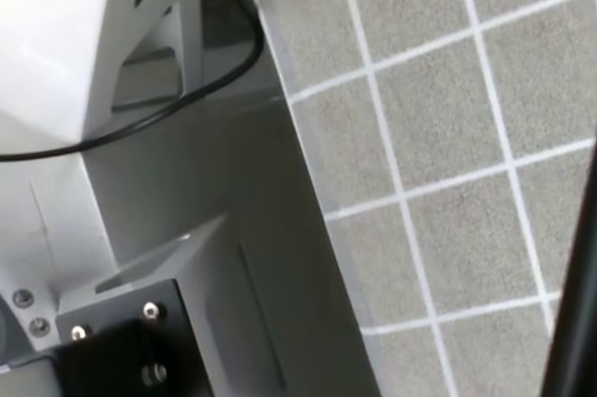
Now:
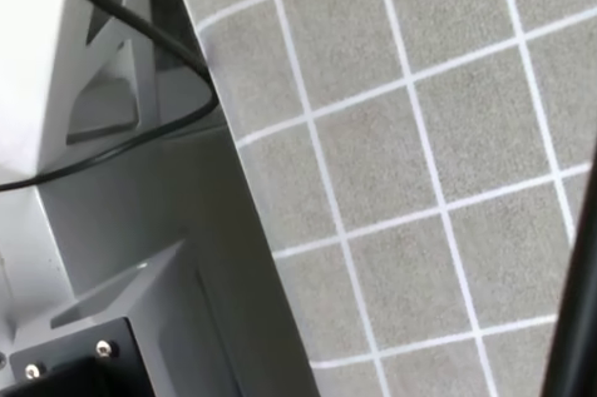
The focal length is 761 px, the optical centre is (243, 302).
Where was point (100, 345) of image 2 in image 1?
[148, 306]
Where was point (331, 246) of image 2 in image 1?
[389, 205]
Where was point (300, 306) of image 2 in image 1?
[354, 269]
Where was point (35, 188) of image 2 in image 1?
[79, 155]
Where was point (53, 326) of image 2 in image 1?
[98, 291]
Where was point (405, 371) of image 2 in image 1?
[465, 337]
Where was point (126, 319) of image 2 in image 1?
[174, 281]
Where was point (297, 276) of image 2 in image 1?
[352, 237]
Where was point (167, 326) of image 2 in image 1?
[212, 293]
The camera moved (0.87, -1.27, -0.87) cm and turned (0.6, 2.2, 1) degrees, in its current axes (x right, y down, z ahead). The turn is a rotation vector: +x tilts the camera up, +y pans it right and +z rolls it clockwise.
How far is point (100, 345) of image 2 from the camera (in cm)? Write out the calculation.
Same point in image 1: (148, 306)
Lens distortion: small
Without the rotation = (148, 306) rotated by (-0.6, -2.2, -1) degrees = (118, 316)
Parallax in y = 316 - 345 = -29 px
Pixels from centre = 316 - 302 = 14 px
Depth = (focal length · move down - pixels from centre · move ahead) / parallax = (761 · (-1.27) - 14 · (-0.87)) / (-29) = (-966.47 - (-12.18)) / (-29) = -954.29 / (-29) = 32.9 cm
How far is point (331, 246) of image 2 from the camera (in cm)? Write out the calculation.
Same point in image 1: (389, 205)
Lens distortion: small
Without the rotation = (389, 205) rotated by (-0.6, -2.2, -1) degrees = (357, 211)
Parallax in y = 211 - 246 = -35 px
Pixels from centre = 211 - 302 = -91 px
Depth = (focal length · move down - pixels from centre · move ahead) / parallax = (761 · (-1.27) - (-91) · (-0.87)) / (-35) = (-966.47 - 79.17) / (-35) = -1045.64 / (-35) = 29.9 cm
